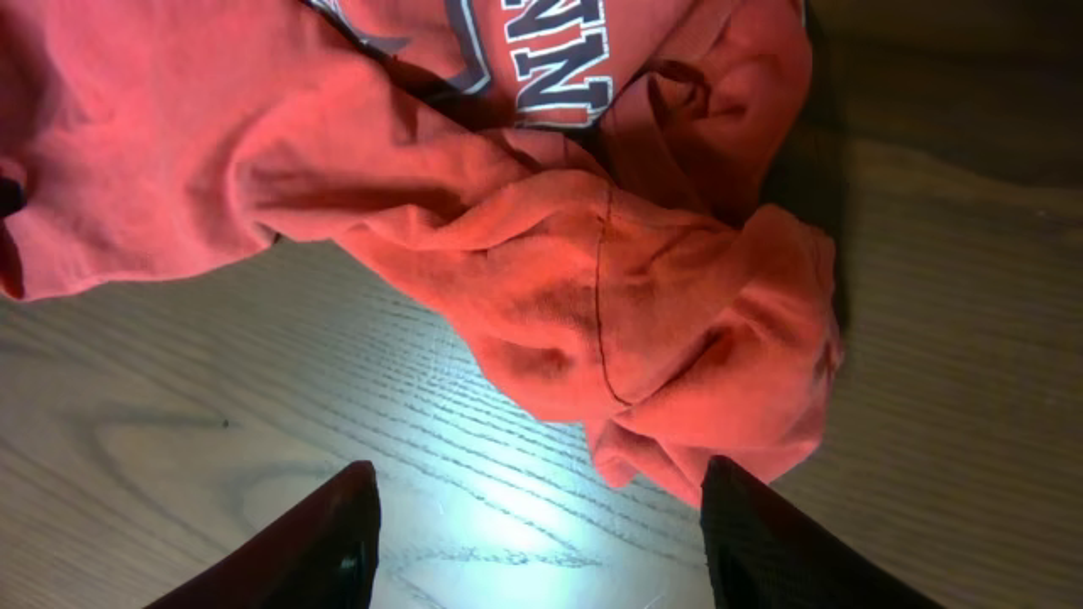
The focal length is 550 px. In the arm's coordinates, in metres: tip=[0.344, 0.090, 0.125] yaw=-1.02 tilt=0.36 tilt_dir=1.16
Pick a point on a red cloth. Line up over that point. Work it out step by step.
Red cloth: at (208, 129)
Going straight down, the gripper lands at: (591, 383)
Gap right in the image ≈ -0.165 m
Gap up in the image ≈ 0.088 m
Image right, in the arm's axes = (cos(yaw), sin(yaw)) = (cos(-1.02), sin(-1.02)) = (0.523, -0.852)
Image up, in the arm's axes = (-sin(yaw), cos(yaw)) = (0.852, 0.523)
Move = gap right × image right + gap up × image up = -0.165 × (0.523, -0.852) + 0.088 × (0.852, 0.523) = (-0.011, 0.187) m
Goal = tip + move = (0.344, 0.090) + (-0.011, 0.187) = (0.333, 0.277) m
Distance to move = √((-0.011)² + 0.187²) = 0.187 m
Lined up already (within 0.02 m)? 0.187 ≥ 0.02, so no
